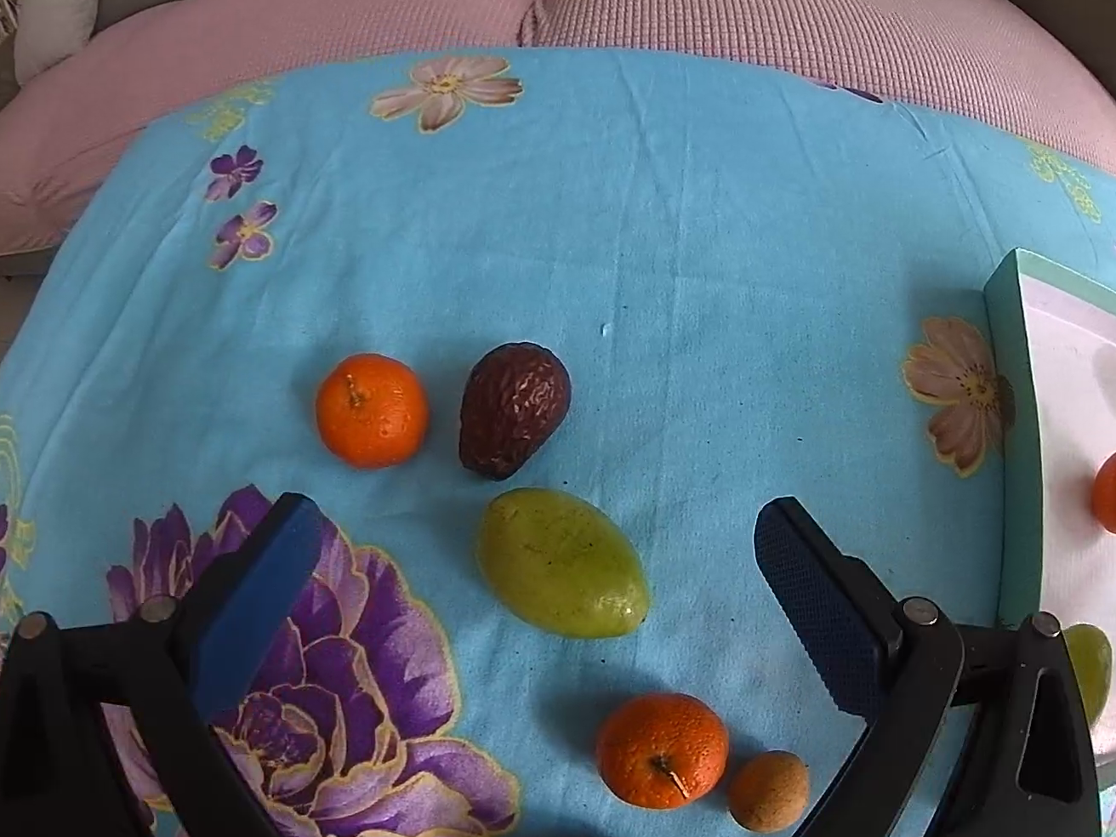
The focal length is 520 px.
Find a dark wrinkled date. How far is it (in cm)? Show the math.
Pixel: (515, 410)
Edge pixels: (484, 477), (538, 345)
Size in the image = √((538 − 484)² + (477 − 345)²) = 143 px
Physical size ≈ 4.5 cm
Depth = focal length × physical size / size in the image = 520 × 4.5 / 143 = 16.4 cm
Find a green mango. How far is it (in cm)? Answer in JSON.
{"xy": [564, 562], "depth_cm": 12.4}
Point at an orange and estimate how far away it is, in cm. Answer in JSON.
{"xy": [372, 410], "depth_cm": 15.8}
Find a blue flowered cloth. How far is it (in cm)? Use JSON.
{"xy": [695, 221], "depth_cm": 21.1}
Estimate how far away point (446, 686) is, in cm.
13.0
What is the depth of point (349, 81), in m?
0.293
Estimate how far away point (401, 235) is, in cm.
22.1
